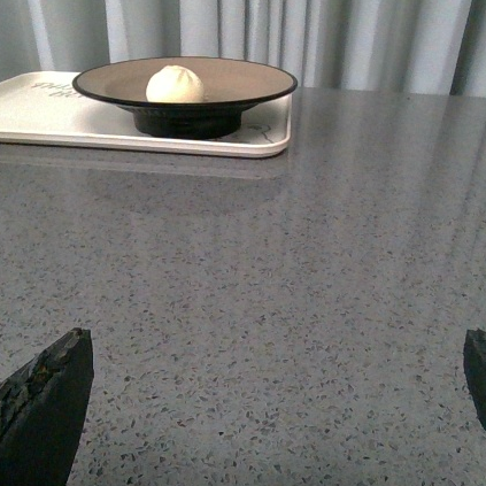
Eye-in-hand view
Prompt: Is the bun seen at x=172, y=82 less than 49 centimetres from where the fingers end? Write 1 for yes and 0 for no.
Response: 1

